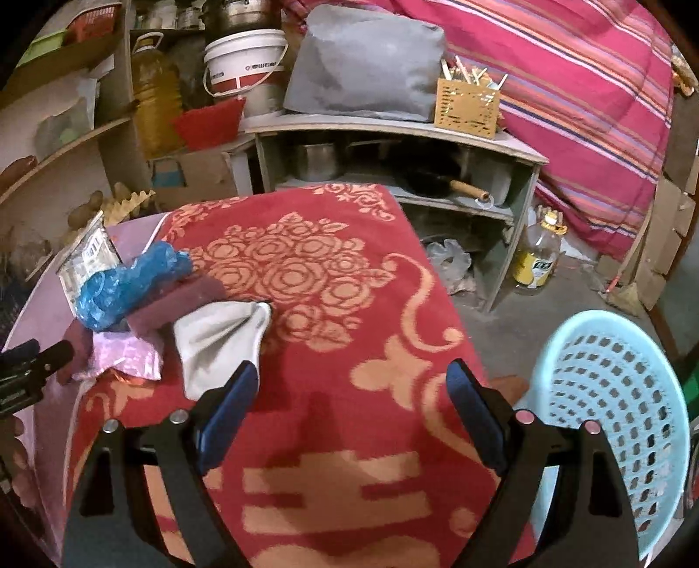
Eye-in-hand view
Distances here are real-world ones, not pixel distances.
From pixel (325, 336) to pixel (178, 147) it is 909 mm.
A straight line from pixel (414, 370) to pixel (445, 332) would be 40 mm long.
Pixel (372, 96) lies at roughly 570 mm from the camera.
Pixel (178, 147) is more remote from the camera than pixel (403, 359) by 514 mm.
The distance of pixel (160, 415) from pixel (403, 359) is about 176 mm.
